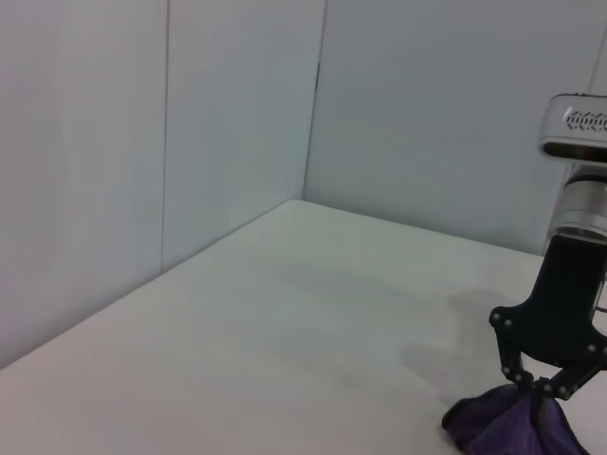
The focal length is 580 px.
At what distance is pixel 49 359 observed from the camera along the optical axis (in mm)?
501

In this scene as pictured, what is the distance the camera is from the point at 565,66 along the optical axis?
2.608 feet

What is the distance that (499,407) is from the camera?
0.462 m

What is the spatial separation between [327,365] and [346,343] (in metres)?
0.046

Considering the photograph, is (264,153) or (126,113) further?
(264,153)

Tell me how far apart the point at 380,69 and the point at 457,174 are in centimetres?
20.1

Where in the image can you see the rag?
(517,423)

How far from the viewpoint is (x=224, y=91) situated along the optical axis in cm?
69.6

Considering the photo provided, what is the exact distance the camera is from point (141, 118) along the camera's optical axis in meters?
0.574

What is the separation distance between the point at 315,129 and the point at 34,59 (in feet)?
1.864

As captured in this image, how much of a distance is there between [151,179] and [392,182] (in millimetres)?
449

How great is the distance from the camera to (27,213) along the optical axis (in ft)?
1.571

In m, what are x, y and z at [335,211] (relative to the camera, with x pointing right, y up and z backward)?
(0.063, 0.031, -0.954)

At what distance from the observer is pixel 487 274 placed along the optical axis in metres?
0.777

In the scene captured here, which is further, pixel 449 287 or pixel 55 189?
pixel 449 287

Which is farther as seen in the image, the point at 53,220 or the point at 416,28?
the point at 416,28

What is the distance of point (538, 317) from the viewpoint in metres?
0.452

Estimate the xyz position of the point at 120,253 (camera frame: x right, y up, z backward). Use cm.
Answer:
(-18.3, -2.4, -60.1)
